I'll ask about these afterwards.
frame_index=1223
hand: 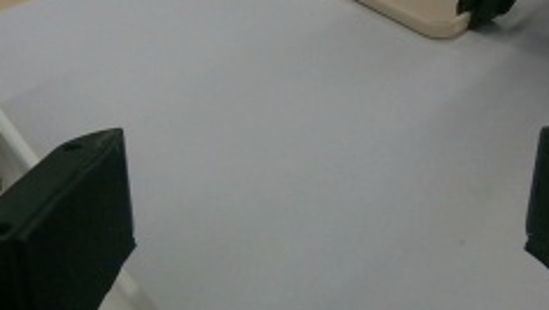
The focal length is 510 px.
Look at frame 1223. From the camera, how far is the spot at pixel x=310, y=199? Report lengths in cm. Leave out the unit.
24.6
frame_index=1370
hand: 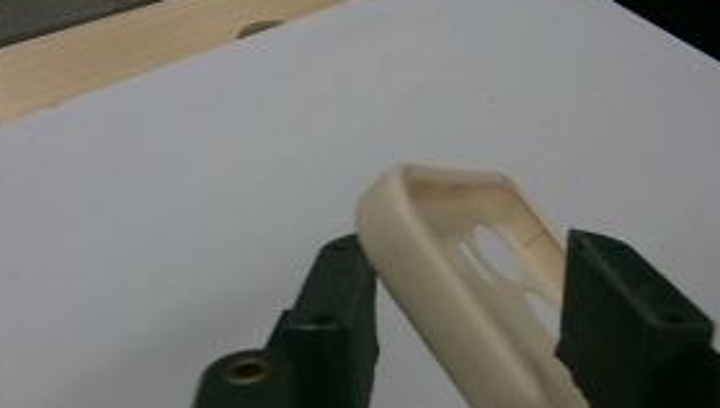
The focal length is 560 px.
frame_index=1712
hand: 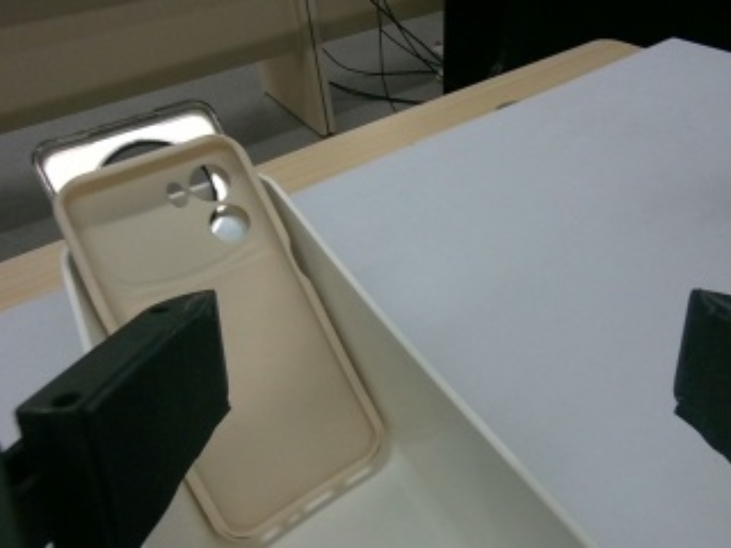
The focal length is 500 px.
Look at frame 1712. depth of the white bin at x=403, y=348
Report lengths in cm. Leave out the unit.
16.6
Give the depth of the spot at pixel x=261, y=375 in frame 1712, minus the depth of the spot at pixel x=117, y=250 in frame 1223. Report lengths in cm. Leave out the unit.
13.4
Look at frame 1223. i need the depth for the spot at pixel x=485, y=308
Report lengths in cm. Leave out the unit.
20.4
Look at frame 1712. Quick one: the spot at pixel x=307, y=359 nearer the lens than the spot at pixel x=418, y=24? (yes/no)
Yes.
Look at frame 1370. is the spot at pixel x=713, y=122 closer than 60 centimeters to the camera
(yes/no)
Yes.
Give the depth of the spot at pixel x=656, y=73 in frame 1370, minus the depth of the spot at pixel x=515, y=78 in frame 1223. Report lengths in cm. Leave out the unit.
8.1
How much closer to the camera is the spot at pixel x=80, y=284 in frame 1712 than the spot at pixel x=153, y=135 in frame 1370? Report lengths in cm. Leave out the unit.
10.6
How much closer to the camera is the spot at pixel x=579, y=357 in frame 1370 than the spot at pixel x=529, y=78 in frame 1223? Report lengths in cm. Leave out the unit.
21.4
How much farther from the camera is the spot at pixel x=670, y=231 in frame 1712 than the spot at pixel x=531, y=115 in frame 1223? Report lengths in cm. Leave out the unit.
5.0
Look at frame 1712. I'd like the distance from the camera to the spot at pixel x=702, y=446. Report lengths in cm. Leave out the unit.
22.1
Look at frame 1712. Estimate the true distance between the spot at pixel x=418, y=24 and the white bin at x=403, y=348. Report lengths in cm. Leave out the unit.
191.8
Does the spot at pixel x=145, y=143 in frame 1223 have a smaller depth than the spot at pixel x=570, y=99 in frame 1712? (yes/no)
Yes.
